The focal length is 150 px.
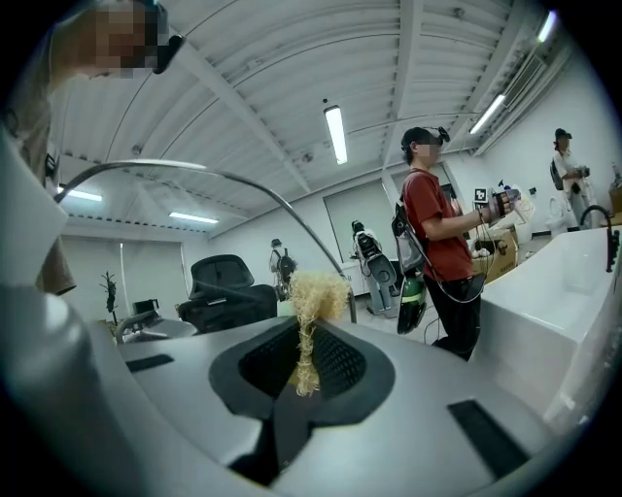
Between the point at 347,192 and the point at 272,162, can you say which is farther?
the point at 347,192

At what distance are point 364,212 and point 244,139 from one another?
2.893m

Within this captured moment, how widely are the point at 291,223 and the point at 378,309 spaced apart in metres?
2.792

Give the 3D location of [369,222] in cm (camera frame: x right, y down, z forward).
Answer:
(143.2, -50.8, 333.3)

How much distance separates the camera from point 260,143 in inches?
72.89

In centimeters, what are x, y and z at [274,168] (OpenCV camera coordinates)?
(-66.1, -142.2, 253.5)

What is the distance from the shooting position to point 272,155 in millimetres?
2185

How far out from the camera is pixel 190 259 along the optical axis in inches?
145.88

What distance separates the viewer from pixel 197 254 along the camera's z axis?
4.002 meters

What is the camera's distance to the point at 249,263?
4.033 meters

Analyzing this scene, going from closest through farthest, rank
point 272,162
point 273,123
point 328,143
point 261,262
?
point 273,123 → point 328,143 → point 272,162 → point 261,262

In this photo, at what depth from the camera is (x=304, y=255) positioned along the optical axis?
11.865 feet

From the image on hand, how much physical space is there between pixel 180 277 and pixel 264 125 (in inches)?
173.63

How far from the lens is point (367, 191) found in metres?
3.387

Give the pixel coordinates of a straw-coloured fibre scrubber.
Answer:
(313,295)

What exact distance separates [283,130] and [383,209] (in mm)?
2739

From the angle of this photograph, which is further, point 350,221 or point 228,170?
point 350,221

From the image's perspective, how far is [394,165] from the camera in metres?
3.083
